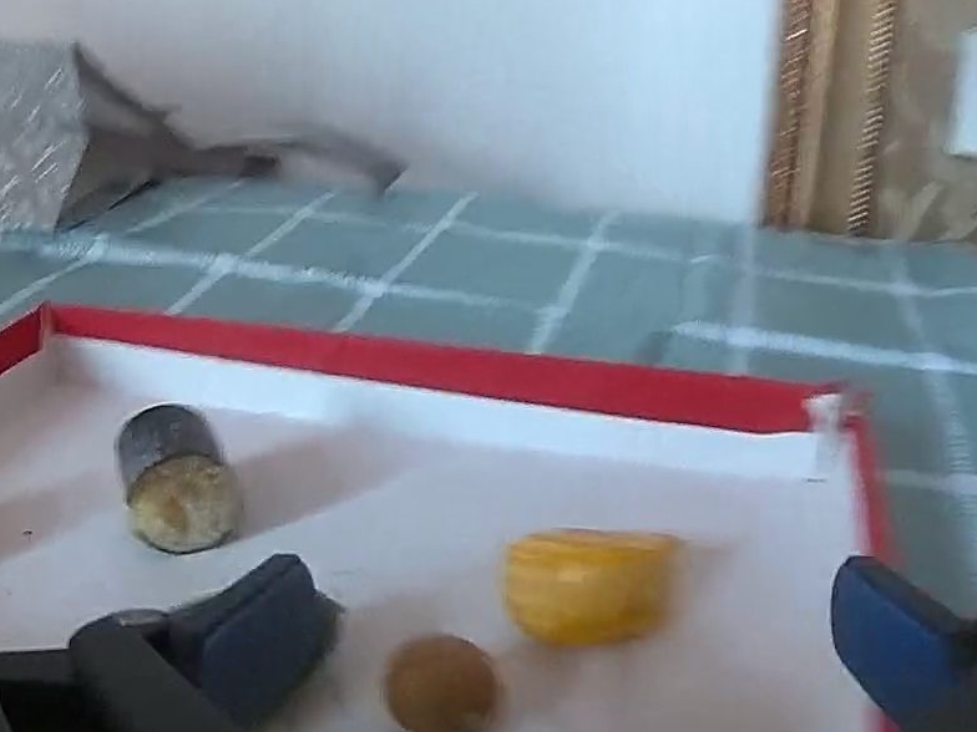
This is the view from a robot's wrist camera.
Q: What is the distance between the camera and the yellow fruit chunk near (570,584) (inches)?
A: 9.0 inches or so.
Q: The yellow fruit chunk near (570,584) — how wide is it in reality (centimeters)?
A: Somewhere near 2.9 centimeters.
